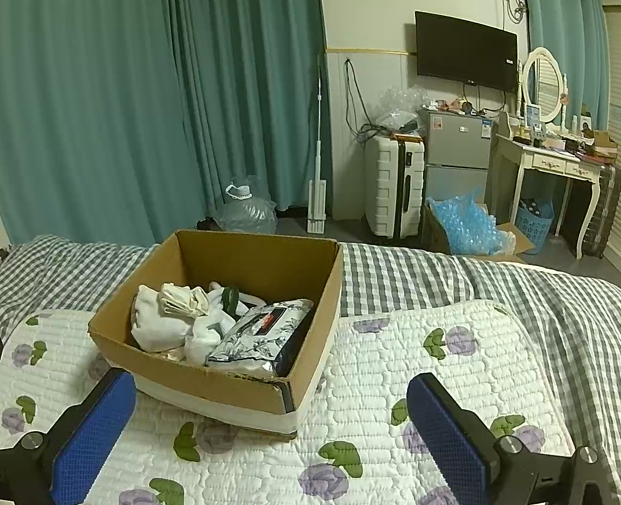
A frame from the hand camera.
distance camera the spot at [514, 430]
A rough figure will do. Answer in a sentence.
Answer:
That's 25 cm.
What is the distance between the camera and the spot at [351, 171]? A rough figure will do. Answer in a sentence.
Answer:
The camera is 212 cm from the spot at [351, 171].
As seen in the photo, which lies farther from the camera: the spot at [201, 84] or the spot at [118, 180]? Answer in a sentence.
Answer:
The more distant is the spot at [201, 84].
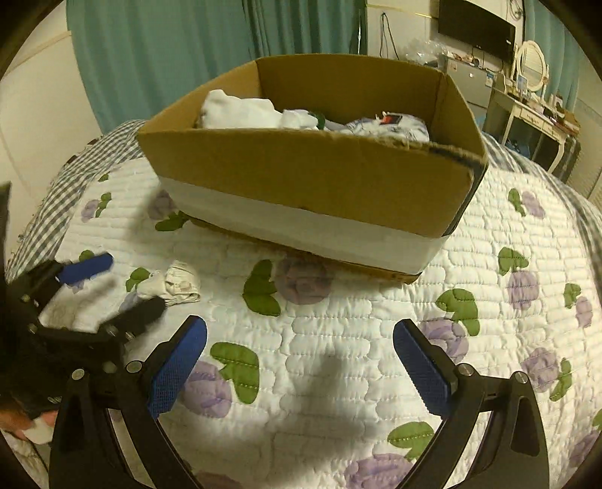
distance camera the spot at [480, 362]
A rough figure will do. Answer in a sentence.
Answer:
That's 12 cm.
What is the distance between the camera and the spot at [430, 347]? A rough figure will do. Answer in a sentence.
Answer:
The camera is 8 cm from the spot at [430, 347].
As seen in the photo, which lies farther from the camera: the spot at [248, 155] or the spot at [396, 392]? Answer in a sentence.
Answer:
The more distant is the spot at [396, 392].
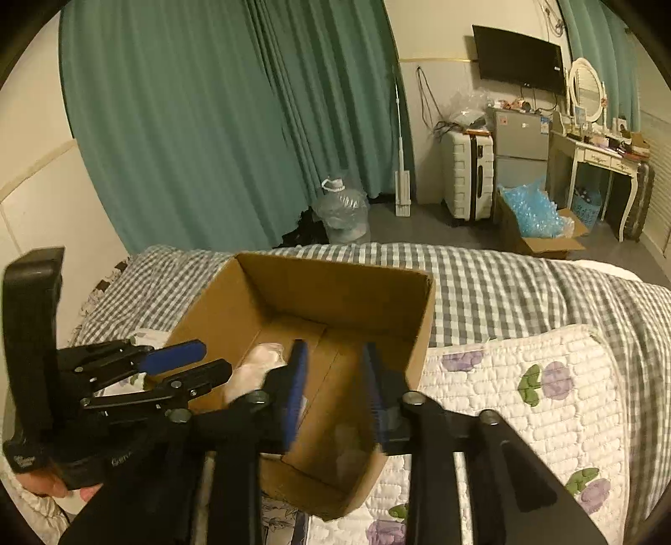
distance camera the spot at [274, 110]
A rough figure will do. Answer in a sentence.
Answer:
That's 154 cm.
What is the distance between the camera and the spot at [286, 113]? A rough figure will do. Answer in a sentence.
Answer:
The camera is 165 cm from the spot at [286, 113].
As seen in the photo, which lies farther from the camera: the spot at [460, 425] or the spot at [289, 271]? Answer in a sentence.
Answer:
The more distant is the spot at [289, 271].
